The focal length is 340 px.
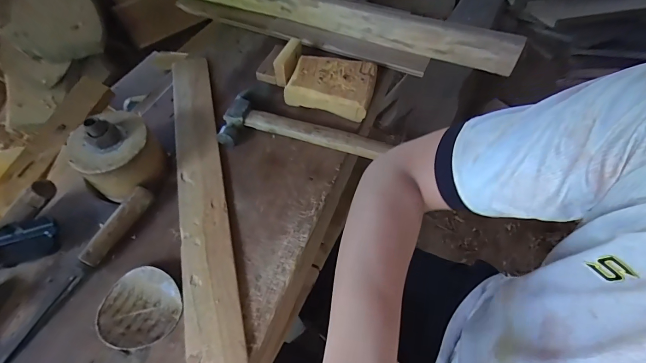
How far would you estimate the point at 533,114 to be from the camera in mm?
273

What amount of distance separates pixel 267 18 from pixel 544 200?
60.4cm

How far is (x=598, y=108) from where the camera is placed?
231 millimetres

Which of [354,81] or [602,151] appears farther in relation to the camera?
[354,81]

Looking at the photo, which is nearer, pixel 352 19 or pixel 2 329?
pixel 2 329

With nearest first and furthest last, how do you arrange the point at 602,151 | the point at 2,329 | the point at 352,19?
the point at 602,151 → the point at 2,329 → the point at 352,19

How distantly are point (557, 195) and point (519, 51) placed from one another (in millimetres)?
378

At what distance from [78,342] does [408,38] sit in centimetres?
64.2

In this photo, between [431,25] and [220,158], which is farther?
[431,25]

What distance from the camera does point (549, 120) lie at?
0.257 metres

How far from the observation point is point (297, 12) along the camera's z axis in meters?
0.653

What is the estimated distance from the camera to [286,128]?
20.24 inches

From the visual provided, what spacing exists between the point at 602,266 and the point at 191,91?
58.0 cm

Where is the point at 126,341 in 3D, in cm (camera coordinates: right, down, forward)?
(-21.3, 17.3, 36.8)

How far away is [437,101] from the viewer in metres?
1.502

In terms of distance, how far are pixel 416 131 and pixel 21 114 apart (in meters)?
1.603

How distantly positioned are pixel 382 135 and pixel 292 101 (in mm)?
946

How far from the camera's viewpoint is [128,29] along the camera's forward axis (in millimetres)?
1689

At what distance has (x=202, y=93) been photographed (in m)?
0.573

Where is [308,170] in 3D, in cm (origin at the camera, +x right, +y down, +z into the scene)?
(-2.1, -1.6, 49.8)

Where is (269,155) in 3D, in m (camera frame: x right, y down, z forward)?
(-0.081, -0.039, 0.510)

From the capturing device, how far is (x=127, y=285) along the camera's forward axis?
1.328ft

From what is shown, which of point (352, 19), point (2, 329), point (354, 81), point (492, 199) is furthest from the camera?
point (352, 19)
